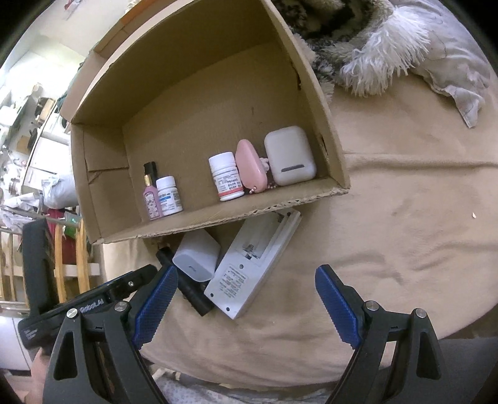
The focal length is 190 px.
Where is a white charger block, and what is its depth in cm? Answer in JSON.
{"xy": [196, 255], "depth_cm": 17.4}
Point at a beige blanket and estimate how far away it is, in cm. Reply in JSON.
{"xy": [405, 239], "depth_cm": 13.2}
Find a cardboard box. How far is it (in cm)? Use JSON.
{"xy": [210, 75], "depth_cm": 18.5}
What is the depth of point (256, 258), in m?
0.172
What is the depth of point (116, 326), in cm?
5.3
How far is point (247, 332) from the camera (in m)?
0.175
